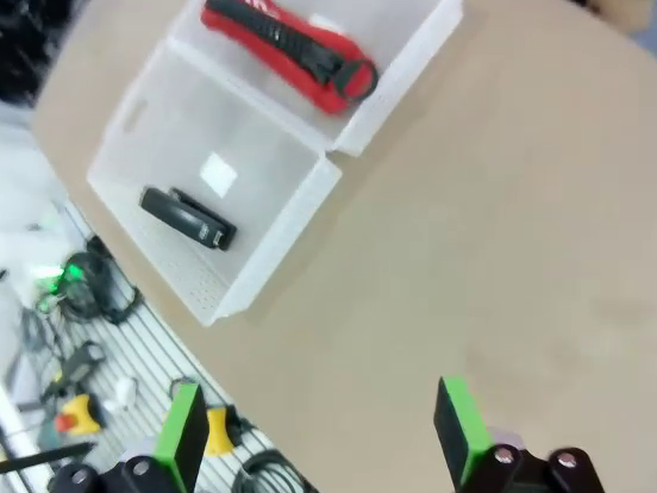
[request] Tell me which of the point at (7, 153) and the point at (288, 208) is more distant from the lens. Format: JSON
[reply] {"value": "point at (7, 153)"}
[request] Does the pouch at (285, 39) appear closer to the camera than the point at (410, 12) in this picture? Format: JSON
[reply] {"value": true}
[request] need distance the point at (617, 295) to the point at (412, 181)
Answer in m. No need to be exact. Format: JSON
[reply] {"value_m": 0.23}
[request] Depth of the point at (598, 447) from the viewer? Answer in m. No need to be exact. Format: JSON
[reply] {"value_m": 0.33}
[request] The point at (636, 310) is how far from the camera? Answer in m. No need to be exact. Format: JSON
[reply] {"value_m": 0.32}
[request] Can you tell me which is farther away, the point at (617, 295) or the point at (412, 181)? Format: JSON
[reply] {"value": "point at (412, 181)"}
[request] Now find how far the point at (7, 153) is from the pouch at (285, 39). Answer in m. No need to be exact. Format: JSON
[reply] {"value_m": 1.83}
